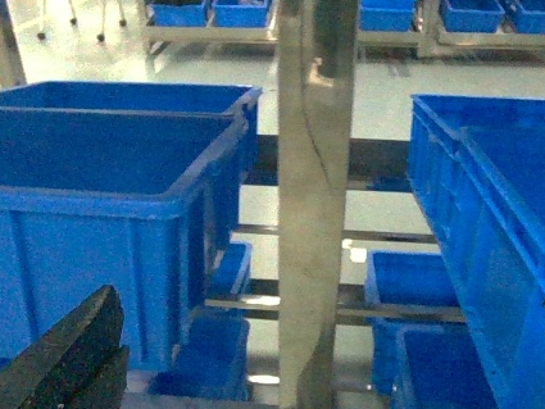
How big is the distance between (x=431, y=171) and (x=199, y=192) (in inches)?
17.86

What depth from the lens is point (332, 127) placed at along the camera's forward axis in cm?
26.6

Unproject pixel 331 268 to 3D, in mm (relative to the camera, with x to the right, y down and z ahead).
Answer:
(36, 39, 316)

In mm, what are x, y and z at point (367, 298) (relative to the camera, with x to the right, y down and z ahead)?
(214, 211, 1176)

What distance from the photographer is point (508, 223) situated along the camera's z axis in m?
0.433

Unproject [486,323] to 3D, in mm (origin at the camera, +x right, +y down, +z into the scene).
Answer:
(208, 116, 501)

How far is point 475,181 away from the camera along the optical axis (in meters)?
0.532

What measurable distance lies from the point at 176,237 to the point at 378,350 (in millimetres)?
722

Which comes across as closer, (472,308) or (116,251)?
(116,251)

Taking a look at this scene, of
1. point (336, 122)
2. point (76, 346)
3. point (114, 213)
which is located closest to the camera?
point (76, 346)

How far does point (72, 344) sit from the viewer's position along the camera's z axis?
0.272 feet

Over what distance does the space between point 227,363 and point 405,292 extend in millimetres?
461

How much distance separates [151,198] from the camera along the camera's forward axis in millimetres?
409

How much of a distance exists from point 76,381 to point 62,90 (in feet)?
3.626

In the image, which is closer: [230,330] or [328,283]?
[328,283]

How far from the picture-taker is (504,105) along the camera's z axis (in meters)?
1.036

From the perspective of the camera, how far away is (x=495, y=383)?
1.439 ft

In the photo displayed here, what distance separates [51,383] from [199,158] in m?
0.447

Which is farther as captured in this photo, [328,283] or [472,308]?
[472,308]

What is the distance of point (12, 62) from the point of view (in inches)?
42.88

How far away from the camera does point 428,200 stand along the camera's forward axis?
2.727 feet

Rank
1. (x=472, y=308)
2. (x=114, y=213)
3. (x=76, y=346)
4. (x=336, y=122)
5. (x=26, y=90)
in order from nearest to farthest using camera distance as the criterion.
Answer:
(x=76, y=346) < (x=336, y=122) < (x=114, y=213) < (x=472, y=308) < (x=26, y=90)

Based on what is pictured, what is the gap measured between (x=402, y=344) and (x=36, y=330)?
61.9cm
